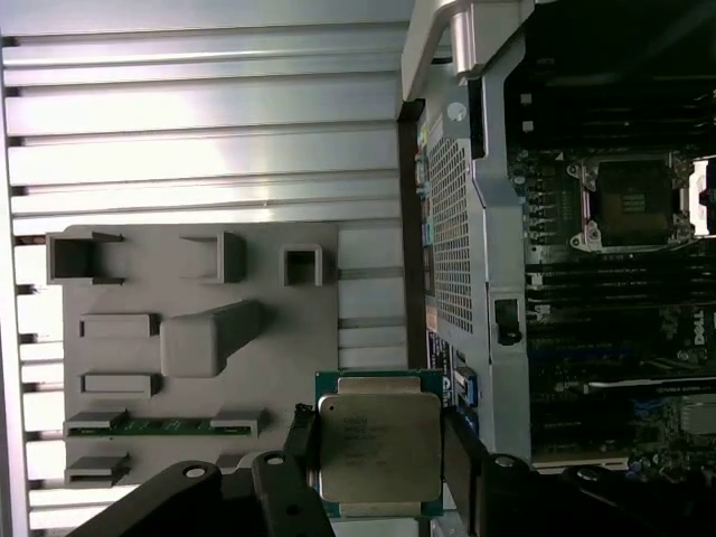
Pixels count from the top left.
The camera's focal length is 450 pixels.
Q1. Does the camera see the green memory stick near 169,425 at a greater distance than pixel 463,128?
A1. Yes

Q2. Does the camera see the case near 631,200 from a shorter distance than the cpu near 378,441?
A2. No

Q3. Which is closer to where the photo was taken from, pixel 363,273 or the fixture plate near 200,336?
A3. The fixture plate near 200,336

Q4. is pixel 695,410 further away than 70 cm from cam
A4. No

